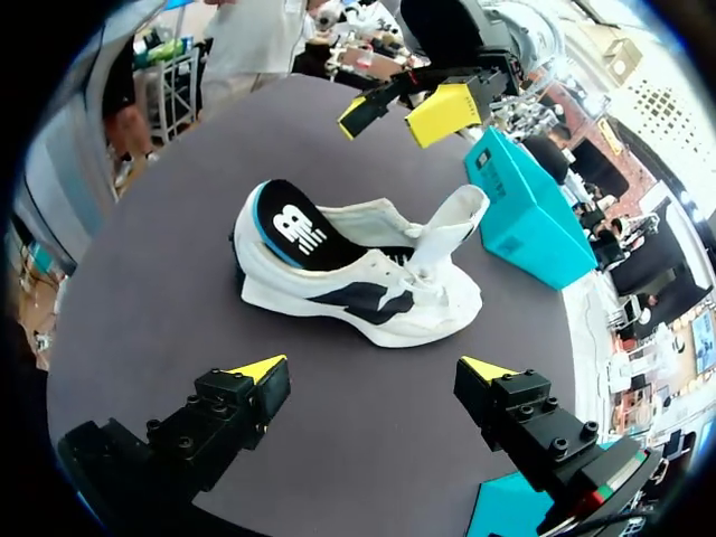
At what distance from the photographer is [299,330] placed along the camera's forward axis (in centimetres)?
23.4

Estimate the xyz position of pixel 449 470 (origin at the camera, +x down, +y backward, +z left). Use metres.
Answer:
(0.242, -0.206, -0.093)

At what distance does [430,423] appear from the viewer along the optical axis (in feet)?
0.76

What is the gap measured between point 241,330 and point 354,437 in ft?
0.52

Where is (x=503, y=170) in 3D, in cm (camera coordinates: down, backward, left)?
(-22.1, -40.9, -27.5)

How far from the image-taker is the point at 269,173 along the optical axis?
0.32 metres

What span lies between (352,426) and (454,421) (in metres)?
0.13

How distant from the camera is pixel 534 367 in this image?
1.086 feet

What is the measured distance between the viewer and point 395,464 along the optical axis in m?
0.20

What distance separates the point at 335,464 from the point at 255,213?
0.24 meters

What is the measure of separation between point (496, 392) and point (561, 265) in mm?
503

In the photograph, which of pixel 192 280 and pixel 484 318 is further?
pixel 484 318

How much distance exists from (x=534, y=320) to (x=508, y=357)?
130mm

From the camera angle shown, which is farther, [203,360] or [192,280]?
[192,280]

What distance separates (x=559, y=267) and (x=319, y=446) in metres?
0.56

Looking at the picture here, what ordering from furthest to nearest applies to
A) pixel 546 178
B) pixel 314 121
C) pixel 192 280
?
pixel 546 178 > pixel 314 121 > pixel 192 280

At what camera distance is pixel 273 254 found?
171mm

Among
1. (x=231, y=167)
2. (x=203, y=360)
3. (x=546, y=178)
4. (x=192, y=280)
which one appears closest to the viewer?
(x=203, y=360)

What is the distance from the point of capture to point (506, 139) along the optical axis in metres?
0.52

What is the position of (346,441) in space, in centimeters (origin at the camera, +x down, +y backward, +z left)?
(16.8, -19.4, 2.8)

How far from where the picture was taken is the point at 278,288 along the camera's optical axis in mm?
194

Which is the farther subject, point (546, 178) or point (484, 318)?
point (546, 178)

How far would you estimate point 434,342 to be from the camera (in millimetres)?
285
